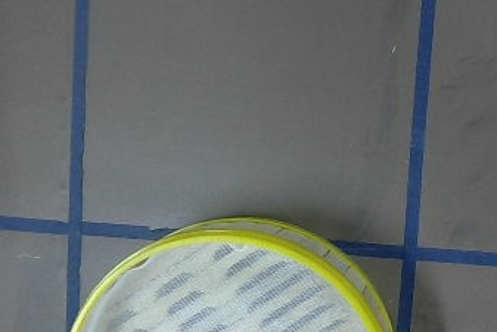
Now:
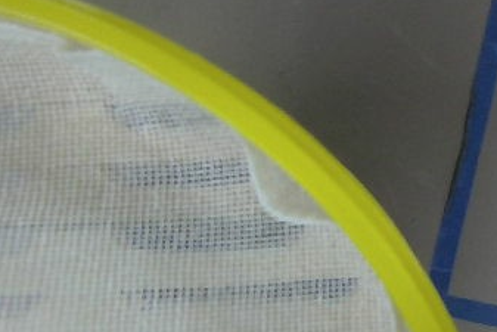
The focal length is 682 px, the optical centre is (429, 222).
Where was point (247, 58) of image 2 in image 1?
out of view
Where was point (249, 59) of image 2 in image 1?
out of view
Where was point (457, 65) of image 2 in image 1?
out of view
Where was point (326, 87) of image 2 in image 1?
out of view
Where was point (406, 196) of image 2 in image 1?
out of view
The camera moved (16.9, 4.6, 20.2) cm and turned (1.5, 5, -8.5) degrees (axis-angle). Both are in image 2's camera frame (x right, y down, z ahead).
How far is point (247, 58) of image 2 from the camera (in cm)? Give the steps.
Same point in image 1: out of view, so can't triangulate
Estimated depth ≈ 29.3 cm
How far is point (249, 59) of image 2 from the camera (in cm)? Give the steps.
Same point in image 1: out of view, so can't triangulate
Estimated depth ≈ 29.3 cm
